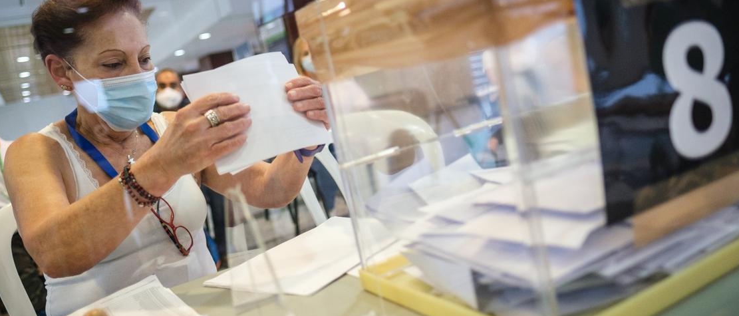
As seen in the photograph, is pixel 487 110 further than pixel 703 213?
Yes

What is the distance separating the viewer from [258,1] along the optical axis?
105 centimetres

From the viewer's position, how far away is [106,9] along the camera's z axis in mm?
1003

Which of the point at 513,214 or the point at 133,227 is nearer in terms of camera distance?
the point at 513,214

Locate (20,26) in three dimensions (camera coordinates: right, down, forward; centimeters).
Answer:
(-65, -25, 102)

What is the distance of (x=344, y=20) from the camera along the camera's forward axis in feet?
1.92

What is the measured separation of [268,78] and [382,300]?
37 centimetres

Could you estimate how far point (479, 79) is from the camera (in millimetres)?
627

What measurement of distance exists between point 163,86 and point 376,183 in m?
0.51

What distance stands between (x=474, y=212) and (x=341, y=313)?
237mm

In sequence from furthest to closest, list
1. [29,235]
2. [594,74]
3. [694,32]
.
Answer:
[29,235] → [694,32] → [594,74]

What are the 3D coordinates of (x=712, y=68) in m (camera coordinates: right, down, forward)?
(0.32, -0.08, 0.54)

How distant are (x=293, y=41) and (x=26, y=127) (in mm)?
554

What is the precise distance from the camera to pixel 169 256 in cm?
115

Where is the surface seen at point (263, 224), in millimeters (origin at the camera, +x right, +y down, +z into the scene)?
(-194, 122, 1026)

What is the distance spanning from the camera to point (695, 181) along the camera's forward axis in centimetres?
53

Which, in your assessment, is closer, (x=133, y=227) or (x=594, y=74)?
(x=594, y=74)

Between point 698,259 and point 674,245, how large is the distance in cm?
4

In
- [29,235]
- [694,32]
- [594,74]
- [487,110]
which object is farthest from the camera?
[29,235]

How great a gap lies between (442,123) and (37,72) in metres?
0.76

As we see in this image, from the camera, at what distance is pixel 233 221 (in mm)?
932

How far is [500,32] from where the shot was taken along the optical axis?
0.40 metres

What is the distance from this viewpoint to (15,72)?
1020 millimetres
